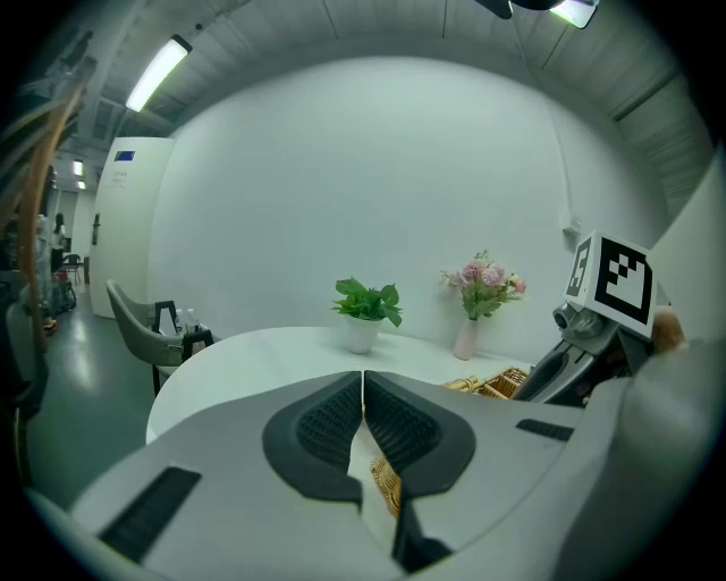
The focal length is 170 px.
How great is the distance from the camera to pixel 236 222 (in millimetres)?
734

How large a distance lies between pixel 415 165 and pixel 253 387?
819 millimetres

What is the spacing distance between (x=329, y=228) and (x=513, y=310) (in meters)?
0.777

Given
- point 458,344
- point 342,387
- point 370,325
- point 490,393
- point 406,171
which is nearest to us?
point 342,387

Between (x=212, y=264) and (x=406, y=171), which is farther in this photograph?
(x=212, y=264)

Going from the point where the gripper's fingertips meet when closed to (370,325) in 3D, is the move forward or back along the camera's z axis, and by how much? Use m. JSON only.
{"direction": "forward", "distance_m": 0.298}

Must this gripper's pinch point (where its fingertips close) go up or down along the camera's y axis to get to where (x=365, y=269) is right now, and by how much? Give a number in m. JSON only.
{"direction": "up", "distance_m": 0.127}

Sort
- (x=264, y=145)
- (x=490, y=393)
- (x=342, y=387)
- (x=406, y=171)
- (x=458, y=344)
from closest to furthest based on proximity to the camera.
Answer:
(x=342, y=387) → (x=490, y=393) → (x=458, y=344) → (x=406, y=171) → (x=264, y=145)

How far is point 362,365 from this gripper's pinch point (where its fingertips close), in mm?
304

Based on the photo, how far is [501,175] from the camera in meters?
0.495

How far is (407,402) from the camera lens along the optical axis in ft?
0.214

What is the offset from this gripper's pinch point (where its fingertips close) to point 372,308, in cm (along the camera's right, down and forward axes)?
(1.5, -0.8, 30.9)

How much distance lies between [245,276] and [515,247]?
117.0cm

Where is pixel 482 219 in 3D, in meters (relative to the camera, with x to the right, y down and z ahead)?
(0.438, -0.258, 0.530)

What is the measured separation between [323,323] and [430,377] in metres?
0.441

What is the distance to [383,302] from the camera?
437 millimetres

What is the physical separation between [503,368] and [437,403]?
62.1cm

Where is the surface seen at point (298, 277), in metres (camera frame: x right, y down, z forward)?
(-0.263, -0.050, 0.676)

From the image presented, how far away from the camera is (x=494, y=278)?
37.7 cm

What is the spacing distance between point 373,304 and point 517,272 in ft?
1.889

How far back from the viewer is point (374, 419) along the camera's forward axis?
0.290 feet

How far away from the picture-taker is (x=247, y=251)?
0.725 m

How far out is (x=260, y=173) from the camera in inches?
27.19

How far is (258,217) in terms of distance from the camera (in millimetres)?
703

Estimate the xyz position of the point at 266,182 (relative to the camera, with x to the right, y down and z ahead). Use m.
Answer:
(-0.471, -0.522, 0.686)

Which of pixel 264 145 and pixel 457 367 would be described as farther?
pixel 264 145

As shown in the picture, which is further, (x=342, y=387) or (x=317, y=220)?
(x=317, y=220)
